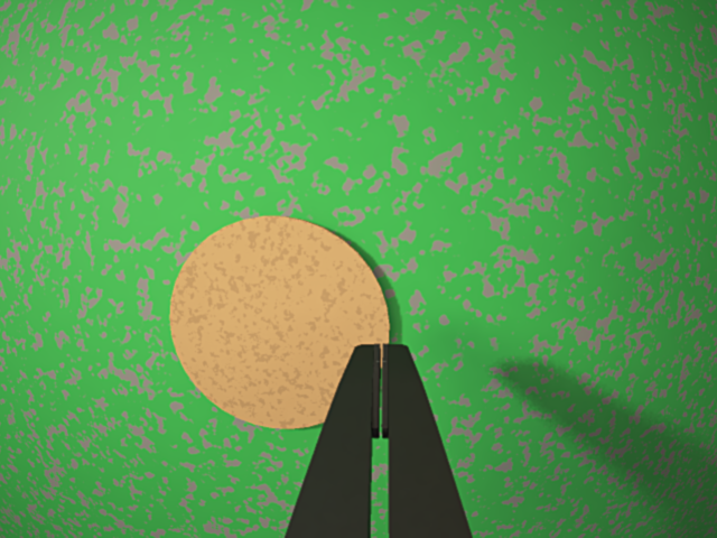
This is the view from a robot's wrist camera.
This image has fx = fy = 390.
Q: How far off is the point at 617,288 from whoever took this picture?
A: Around 18.3 centimeters.
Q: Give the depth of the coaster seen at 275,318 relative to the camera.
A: Around 17.4 centimeters.
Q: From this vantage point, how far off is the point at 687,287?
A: Around 18.6 centimeters.
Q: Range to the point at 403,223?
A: Around 17.2 centimeters.
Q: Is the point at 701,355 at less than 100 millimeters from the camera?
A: Nope.
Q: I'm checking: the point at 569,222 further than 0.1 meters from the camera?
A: Yep.
